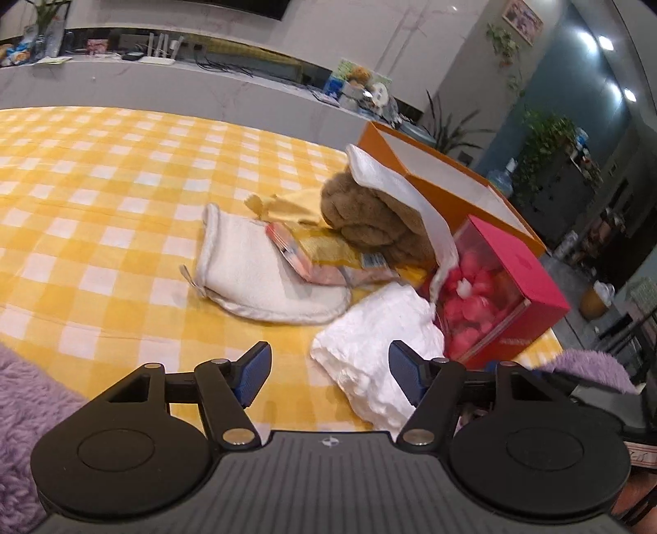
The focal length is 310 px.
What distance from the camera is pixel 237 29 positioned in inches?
50.20

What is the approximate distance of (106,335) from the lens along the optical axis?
6.58 inches

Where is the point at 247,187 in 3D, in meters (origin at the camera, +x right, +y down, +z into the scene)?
(-0.108, -0.115, 0.373)

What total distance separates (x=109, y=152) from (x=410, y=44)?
78.97 inches

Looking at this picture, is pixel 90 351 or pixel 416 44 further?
pixel 416 44

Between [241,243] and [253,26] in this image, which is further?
[253,26]

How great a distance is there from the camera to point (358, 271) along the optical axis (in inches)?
11.42

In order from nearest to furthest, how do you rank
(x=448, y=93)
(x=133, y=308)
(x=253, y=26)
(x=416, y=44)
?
(x=133, y=308), (x=253, y=26), (x=416, y=44), (x=448, y=93)

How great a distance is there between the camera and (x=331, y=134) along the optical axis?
5.586ft

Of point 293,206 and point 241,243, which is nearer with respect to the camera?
point 241,243

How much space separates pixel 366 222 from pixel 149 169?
0.280 m

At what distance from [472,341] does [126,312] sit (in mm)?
294

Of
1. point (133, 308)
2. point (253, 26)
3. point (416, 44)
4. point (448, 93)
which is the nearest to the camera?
point (133, 308)

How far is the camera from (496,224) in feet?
1.167

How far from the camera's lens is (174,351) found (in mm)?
185

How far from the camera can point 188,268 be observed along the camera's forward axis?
0.242 m

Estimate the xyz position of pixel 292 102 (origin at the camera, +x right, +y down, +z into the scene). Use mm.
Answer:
(-216, -971, 1503)

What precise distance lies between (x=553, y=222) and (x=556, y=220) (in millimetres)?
41

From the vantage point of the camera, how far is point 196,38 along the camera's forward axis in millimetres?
1241

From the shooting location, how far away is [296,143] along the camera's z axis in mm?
557

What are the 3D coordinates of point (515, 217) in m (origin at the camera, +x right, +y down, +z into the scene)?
(0.335, -0.106, 0.471)

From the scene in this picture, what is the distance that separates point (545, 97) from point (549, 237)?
158.2 centimetres

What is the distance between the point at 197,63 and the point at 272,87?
0.500 m
